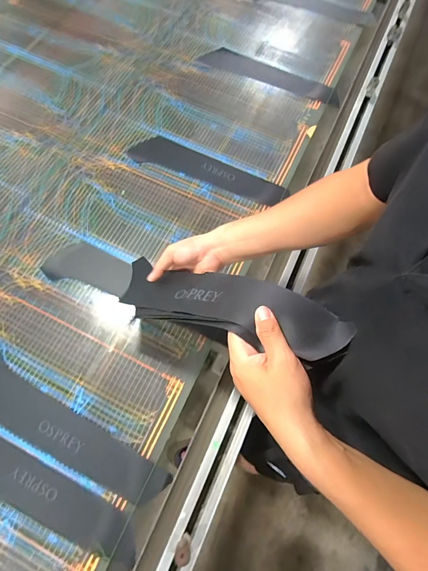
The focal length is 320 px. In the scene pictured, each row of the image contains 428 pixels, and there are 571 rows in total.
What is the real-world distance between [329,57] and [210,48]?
1.296 ft

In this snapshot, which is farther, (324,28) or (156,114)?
(324,28)

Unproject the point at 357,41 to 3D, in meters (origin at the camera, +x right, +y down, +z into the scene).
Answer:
(0.489, -0.830, 1.034)

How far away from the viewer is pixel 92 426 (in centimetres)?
60.2

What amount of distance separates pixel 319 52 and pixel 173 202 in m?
0.771

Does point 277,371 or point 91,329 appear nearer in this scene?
point 277,371

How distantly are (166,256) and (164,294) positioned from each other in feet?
0.210

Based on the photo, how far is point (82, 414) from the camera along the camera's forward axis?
60.7 centimetres

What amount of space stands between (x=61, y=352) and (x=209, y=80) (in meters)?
0.850

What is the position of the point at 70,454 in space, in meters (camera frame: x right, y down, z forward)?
(-0.257, 0.301, 0.583)

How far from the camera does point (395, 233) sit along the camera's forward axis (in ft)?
0.968

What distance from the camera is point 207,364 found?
26.89 inches

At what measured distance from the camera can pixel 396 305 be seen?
27.4 centimetres

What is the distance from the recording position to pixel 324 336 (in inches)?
13.90

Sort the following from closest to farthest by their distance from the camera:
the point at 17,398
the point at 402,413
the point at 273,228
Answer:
the point at 402,413
the point at 273,228
the point at 17,398

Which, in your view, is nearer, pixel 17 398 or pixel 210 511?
pixel 210 511

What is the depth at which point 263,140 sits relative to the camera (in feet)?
2.796

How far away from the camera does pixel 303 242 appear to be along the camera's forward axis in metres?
0.481

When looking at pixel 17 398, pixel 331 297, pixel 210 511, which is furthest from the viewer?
pixel 17 398

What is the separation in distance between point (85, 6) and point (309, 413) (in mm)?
1381

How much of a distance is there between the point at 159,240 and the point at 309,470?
549 mm

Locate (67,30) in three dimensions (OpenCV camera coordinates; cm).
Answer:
(-46.8, -81.8, 97.0)

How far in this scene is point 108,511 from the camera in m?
0.561
